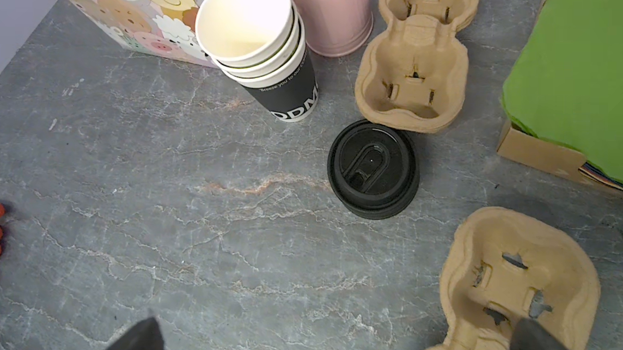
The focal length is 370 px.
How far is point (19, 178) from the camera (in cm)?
48.8
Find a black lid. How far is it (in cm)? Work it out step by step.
Pixel: (374, 170)
Endpoints: (359, 215), (386, 126)
Size in the image = √((386 − 359)² + (215 − 126)²) = 93 px
Real size ≈ 8.4 cm
Depth = focal length × real size ÷ size in the image = 370 × 8.4 ÷ 93 = 33.4 cm
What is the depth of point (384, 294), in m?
0.34
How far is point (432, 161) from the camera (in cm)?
38.0
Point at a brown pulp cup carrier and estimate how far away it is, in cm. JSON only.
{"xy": [410, 86], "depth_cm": 40.7}
